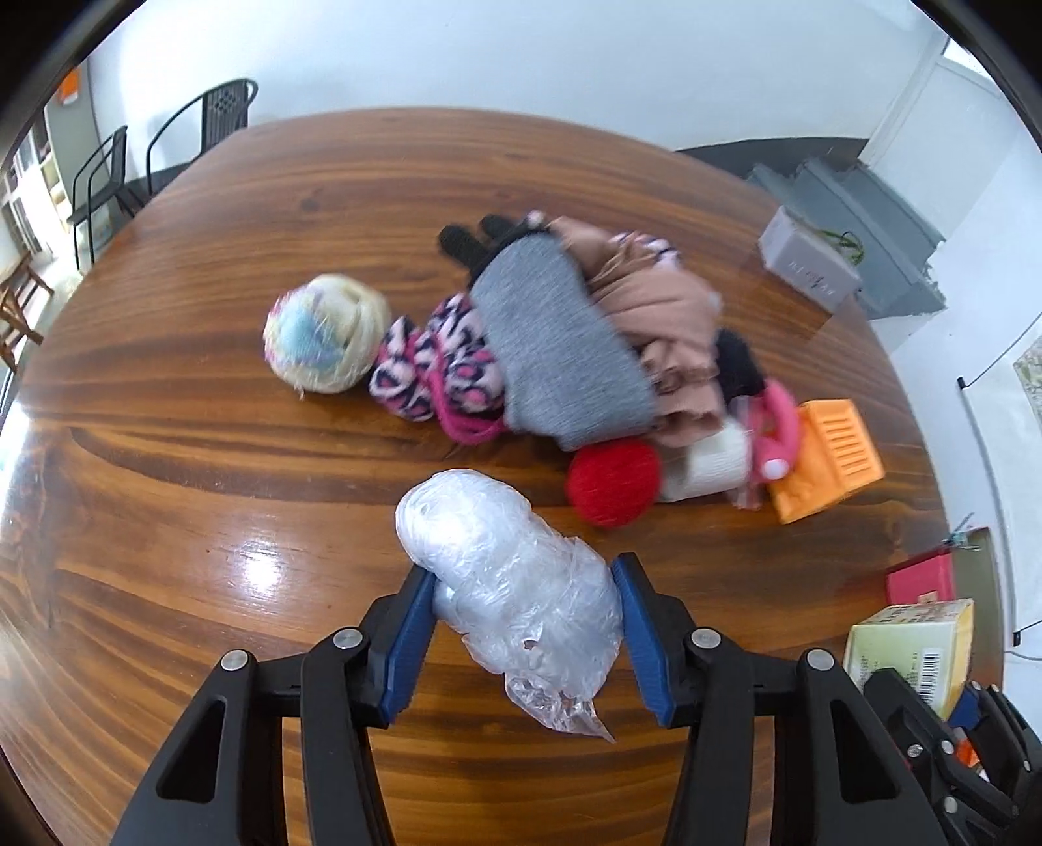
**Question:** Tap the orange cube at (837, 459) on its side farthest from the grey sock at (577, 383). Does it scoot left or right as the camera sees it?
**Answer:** left

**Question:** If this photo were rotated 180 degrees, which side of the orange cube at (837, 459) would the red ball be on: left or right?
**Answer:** right

